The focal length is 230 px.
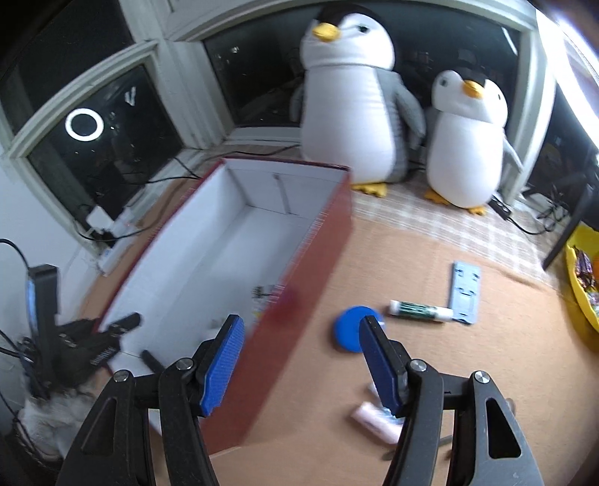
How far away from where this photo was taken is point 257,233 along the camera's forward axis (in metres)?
0.337

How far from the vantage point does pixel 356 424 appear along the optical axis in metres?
0.180

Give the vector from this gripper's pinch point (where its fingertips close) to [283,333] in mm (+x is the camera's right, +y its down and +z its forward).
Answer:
(-16, 26, 59)

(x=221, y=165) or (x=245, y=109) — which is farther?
(x=245, y=109)

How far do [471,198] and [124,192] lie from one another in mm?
728

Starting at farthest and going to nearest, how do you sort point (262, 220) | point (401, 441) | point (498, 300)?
1. point (262, 220)
2. point (498, 300)
3. point (401, 441)

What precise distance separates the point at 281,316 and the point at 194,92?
58.6 cm

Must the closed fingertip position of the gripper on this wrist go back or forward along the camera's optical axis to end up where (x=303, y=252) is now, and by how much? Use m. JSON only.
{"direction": "forward", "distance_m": 0.048}

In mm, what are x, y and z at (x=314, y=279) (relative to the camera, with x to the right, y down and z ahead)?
(13, 19, 219)

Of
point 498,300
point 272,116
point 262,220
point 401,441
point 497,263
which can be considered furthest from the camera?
point 272,116

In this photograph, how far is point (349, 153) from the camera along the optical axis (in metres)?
0.293

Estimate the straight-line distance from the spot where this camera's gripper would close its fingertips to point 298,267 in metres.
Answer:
0.056

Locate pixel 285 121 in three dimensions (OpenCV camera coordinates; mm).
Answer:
(-36, -336, 489)

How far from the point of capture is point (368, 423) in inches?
6.53

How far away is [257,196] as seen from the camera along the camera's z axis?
34.4 centimetres

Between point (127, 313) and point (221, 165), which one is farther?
point (221, 165)

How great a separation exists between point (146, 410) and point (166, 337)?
0.259 m

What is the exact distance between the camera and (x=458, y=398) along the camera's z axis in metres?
0.056

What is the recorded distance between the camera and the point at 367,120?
255mm

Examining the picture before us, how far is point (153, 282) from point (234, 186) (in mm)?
188

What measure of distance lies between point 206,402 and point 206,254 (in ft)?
0.978

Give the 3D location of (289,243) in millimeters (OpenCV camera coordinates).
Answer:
(-15, -22, 316)

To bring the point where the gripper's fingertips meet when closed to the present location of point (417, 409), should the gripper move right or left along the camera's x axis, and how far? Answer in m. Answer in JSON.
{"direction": "right", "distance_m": 0.033}

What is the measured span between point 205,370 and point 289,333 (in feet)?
0.454

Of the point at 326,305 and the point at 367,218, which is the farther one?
the point at 367,218

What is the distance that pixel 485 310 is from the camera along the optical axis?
8.18 inches

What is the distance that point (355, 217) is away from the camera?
323 mm
